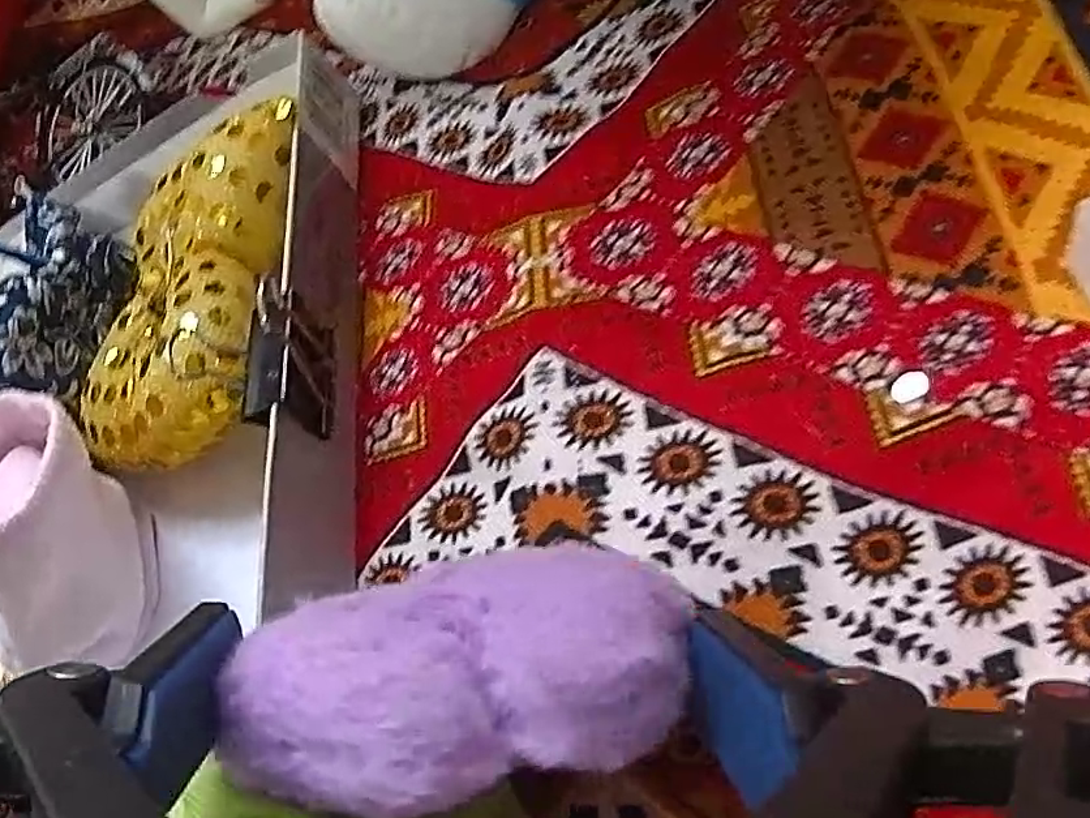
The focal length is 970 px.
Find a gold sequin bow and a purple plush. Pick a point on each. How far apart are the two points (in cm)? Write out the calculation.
Gold sequin bow: at (163, 386), depth ≈ 24.3 cm
Purple plush: at (389, 703), depth ≈ 11.4 cm
Gap in the image plane ≈ 7.9 cm
Depth gap = 24.3 − 11.4 = 12.9 cm
Distance = √(gap in the image plane² + depth gap²) = √(7.9² + 12.9²) = 15.1 cm
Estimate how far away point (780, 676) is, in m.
0.104
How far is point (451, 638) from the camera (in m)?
0.121
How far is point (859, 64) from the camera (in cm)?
22.1
